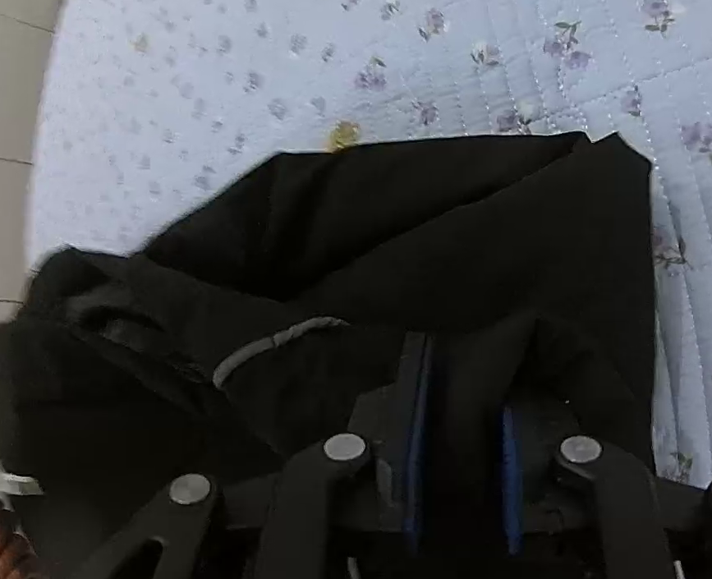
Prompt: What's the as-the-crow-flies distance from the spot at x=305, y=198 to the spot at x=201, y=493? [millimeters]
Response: The distance is about 125 millimeters.

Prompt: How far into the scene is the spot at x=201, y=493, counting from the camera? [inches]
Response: Roughly 2.9 inches from the viewpoint.

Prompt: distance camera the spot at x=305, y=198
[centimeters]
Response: Maybe 18.1 centimeters.

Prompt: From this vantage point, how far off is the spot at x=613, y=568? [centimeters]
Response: Roughly 5.2 centimeters.

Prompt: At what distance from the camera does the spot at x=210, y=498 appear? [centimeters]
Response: I'd say 7.4 centimeters.

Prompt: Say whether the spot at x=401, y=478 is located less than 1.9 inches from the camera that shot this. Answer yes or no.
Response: No.

